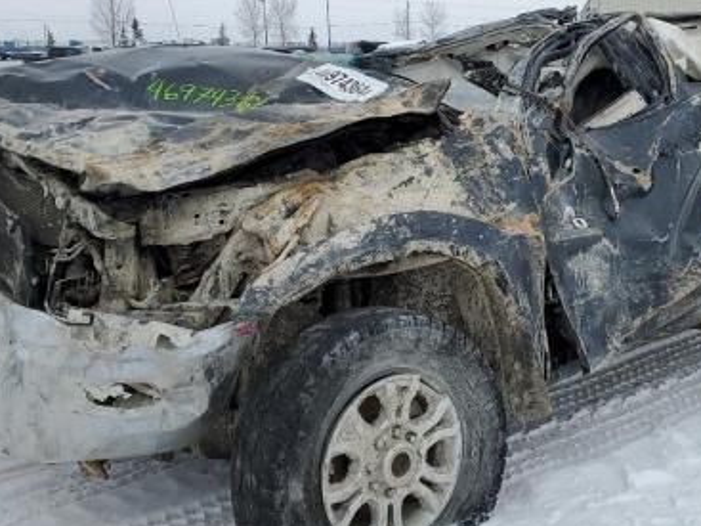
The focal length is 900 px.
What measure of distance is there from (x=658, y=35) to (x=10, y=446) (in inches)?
117

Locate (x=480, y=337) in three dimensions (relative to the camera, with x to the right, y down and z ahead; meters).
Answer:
(0.47, 0.27, 3.22)

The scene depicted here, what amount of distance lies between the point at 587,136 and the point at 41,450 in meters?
2.16

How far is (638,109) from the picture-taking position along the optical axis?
356cm

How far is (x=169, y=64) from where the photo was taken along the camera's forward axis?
3.46 metres

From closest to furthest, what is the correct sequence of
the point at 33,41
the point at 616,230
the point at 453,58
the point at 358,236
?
1. the point at 358,236
2. the point at 616,230
3. the point at 453,58
4. the point at 33,41

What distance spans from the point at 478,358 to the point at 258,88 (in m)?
1.25

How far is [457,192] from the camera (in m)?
2.97

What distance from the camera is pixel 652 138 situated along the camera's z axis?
11.5ft

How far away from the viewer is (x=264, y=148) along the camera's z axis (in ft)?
9.30

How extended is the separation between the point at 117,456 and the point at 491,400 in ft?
3.86

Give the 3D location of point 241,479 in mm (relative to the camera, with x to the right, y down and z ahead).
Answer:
(-315, 632, 2698)

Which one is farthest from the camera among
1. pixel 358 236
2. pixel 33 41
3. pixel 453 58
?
pixel 33 41

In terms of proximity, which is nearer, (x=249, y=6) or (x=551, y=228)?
(x=551, y=228)

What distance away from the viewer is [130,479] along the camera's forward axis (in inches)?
144

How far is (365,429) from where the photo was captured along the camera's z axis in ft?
9.05

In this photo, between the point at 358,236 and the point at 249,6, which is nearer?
the point at 358,236

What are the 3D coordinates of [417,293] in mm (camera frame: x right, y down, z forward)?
(245, 112, 3281)

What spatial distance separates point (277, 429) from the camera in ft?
8.63

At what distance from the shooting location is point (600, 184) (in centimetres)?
330

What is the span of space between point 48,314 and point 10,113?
827mm

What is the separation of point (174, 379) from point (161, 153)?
2.24 feet
